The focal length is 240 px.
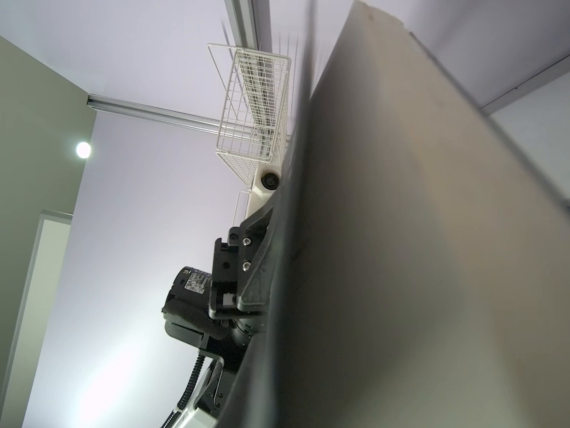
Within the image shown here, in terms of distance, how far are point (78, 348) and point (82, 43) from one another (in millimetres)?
771

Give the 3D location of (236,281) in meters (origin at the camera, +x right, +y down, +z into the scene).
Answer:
(-0.039, 0.051, 0.196)

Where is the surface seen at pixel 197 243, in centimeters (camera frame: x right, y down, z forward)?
(-26.5, 8.3, 73.0)

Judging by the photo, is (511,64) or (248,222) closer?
(248,222)

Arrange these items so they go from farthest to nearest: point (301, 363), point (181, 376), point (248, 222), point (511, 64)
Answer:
1. point (181, 376)
2. point (511, 64)
3. point (248, 222)
4. point (301, 363)

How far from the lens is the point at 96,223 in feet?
2.39

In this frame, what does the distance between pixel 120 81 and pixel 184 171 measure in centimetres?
25.8

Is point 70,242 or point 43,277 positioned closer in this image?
point 70,242

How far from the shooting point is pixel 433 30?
292mm

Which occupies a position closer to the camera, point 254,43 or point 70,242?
point 254,43

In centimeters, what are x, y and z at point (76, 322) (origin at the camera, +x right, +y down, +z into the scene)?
(-62.9, 30.3, 72.3)

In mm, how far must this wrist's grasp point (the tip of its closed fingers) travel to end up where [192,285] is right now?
189

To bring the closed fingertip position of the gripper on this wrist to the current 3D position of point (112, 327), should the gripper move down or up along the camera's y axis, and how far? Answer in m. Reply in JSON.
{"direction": "down", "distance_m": 0.269}

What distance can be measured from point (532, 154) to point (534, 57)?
120mm

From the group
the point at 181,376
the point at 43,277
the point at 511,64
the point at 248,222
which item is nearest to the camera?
the point at 248,222

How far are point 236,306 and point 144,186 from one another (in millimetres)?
689

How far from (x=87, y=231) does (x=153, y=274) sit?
23.5 cm

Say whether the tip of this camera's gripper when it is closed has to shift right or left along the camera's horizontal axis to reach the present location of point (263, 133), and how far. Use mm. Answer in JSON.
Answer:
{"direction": "left", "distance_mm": 57}

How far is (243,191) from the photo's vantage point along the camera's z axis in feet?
2.37

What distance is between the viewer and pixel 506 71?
0.33 meters

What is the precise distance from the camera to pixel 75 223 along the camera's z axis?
2.387 feet

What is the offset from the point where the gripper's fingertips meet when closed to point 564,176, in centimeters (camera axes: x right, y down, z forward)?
(29.8, -8.5, 16.1)

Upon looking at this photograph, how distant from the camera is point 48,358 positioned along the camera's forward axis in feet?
2.36

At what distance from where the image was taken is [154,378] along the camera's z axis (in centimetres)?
72.2

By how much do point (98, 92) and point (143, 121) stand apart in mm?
127

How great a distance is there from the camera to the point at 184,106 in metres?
0.66

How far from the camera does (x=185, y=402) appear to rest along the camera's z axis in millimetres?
307
